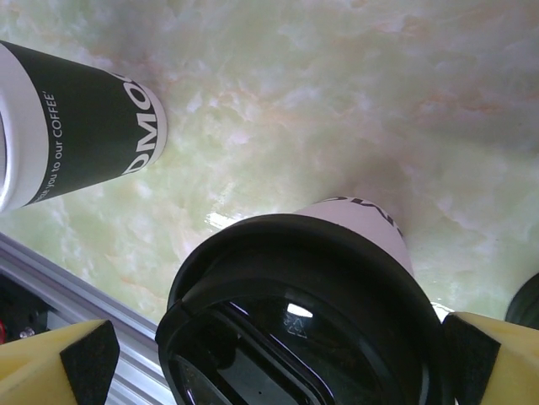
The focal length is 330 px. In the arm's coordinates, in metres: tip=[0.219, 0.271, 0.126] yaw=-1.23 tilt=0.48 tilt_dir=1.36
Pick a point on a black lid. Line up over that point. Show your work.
Black lid: pixel (354, 278)
Where the gripper would land: (278, 331)
Gap right in the image ≈ 0.021 m
Gap up in the image ≈ 0.019 m
Image right, in the arm's axes = (cos(yaw), sin(yaw)) = (cos(-1.23), sin(-1.23)) = (0.334, -0.942)
Image up, in the arm's axes = (-sin(yaw), cos(yaw)) = (0.942, 0.334)
Move = gap right × image right + gap up × image up = 0.021 × (0.334, -0.942) + 0.019 × (0.942, 0.334) = (0.025, -0.013) m
Goal = tip + move = (0.219, 0.271) + (0.025, -0.013) = (0.244, 0.258) m
Distance to move = √(0.025² + (-0.013)²) = 0.028 m
Already lined up (within 0.02 m)? 0.028 ≥ 0.02, so no
